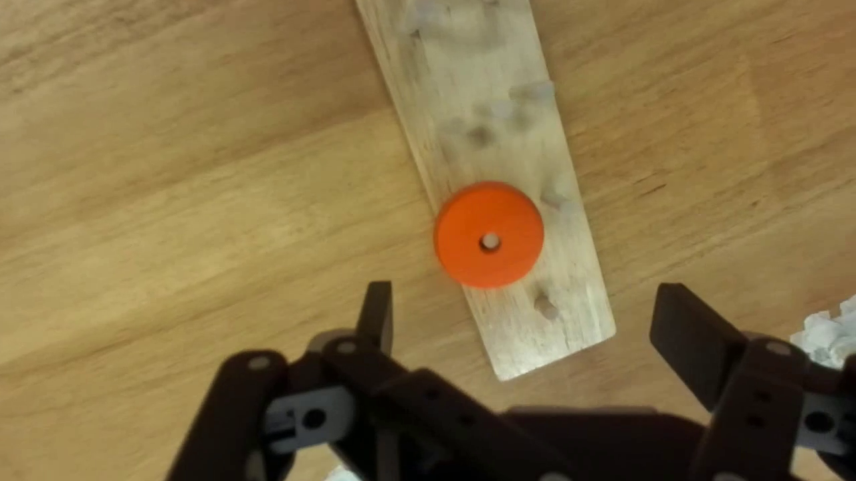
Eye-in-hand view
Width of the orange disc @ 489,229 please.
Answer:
Probably around 0.039 meters.
